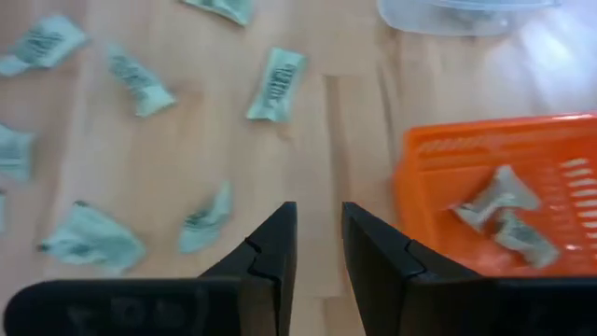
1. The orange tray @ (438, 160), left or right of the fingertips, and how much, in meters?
0.081 m to the right
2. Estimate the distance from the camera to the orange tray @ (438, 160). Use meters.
around 0.196 m
